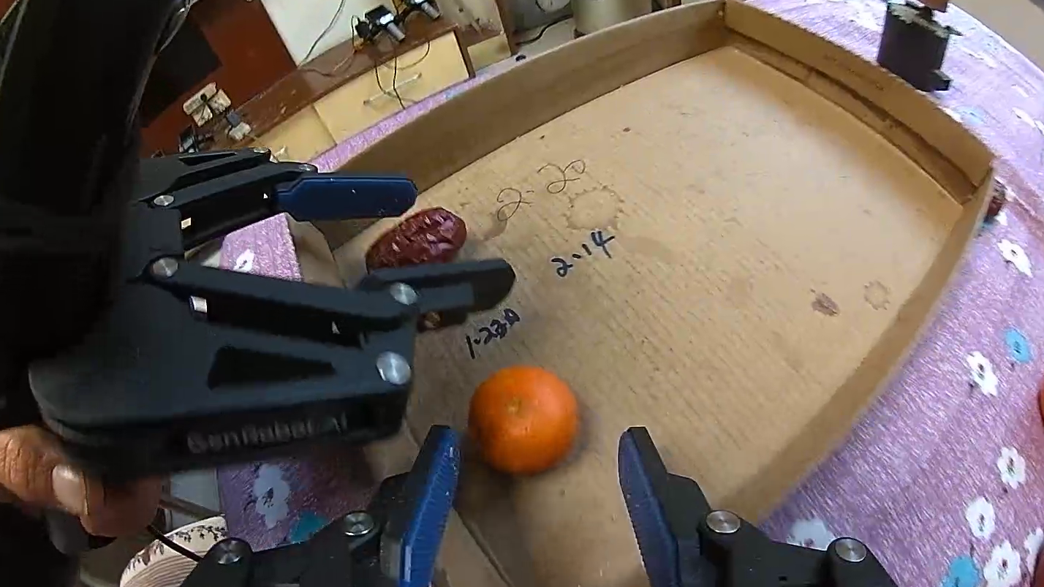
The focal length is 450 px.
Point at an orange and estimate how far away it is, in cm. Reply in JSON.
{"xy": [521, 420], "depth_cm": 12.5}
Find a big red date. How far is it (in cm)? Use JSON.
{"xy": [432, 236], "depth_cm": 17.1}
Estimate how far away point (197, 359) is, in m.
0.065
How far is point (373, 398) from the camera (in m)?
0.082
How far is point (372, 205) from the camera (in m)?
0.169
